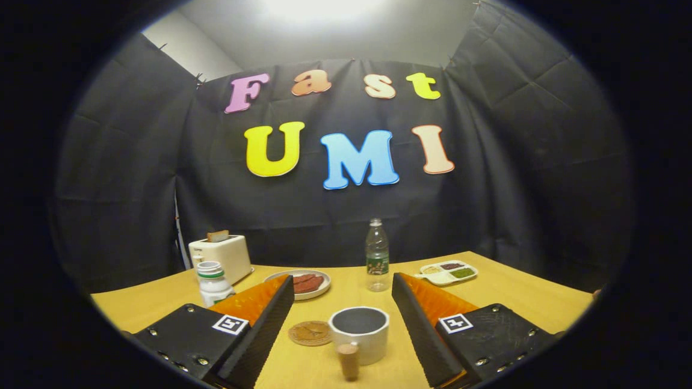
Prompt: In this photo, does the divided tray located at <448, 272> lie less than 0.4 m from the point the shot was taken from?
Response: No

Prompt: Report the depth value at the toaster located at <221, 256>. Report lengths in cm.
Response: Around 47.4 cm

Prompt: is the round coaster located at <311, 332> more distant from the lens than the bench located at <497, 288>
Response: No

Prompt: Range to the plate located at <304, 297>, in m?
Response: Around 0.428 m

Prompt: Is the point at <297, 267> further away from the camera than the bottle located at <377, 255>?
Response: Yes

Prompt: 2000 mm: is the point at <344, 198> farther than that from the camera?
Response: No

